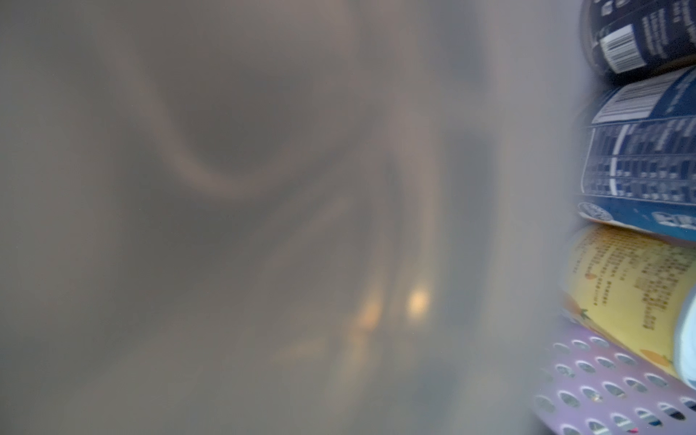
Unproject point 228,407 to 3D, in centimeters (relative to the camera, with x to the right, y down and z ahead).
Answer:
(-3.6, 5.4, 7.2)

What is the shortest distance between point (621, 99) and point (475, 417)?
0.178 m

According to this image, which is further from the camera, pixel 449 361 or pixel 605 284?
pixel 605 284

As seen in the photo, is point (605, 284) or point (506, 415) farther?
point (605, 284)

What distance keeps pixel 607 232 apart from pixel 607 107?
0.072m

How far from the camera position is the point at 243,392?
3.21 inches

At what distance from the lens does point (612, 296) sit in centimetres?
14.0

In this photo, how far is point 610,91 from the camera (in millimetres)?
146

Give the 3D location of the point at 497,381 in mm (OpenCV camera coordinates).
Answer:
(108, 116, 180)

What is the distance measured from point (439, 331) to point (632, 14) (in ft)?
0.651

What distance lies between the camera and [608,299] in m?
0.142

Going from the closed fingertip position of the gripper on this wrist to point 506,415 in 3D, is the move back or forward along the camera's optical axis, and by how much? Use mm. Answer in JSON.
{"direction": "back", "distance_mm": 37}

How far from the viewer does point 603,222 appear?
154 millimetres

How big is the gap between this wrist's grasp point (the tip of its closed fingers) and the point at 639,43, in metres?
0.206

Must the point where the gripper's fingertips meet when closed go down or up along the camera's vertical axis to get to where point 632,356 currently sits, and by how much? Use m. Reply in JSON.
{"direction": "down", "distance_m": 0.031}

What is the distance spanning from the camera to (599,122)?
145 millimetres

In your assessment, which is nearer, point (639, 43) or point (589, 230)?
point (639, 43)

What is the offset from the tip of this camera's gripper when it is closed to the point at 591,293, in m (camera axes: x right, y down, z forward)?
(0.149, -0.005, 0.056)

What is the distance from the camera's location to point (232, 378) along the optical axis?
0.248ft

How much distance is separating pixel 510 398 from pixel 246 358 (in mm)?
200

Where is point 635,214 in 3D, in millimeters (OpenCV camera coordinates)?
(155, 0, 133)

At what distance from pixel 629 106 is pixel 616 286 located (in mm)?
94

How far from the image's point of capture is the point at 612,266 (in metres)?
0.144

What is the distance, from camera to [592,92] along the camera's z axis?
0.150 m

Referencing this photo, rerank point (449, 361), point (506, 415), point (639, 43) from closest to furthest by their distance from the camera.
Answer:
point (506, 415), point (449, 361), point (639, 43)

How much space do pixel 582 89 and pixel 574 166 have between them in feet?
0.143

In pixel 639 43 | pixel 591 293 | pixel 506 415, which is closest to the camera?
pixel 506 415
